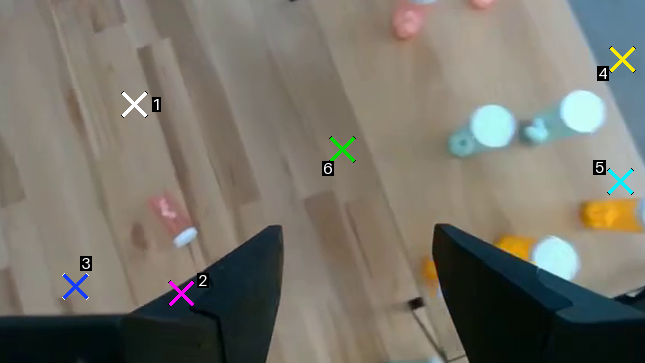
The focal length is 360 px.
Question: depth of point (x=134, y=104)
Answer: about 44.6 centimetres

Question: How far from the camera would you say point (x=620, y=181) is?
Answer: about 27.3 centimetres

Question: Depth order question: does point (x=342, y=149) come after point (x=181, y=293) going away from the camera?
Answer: yes

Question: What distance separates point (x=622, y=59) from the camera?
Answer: about 125.4 centimetres

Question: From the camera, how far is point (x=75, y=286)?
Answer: about 42.8 centimetres

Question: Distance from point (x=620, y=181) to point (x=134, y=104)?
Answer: about 50.2 centimetres

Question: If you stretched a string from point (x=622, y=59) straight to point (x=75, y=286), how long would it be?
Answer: about 169.5 centimetres

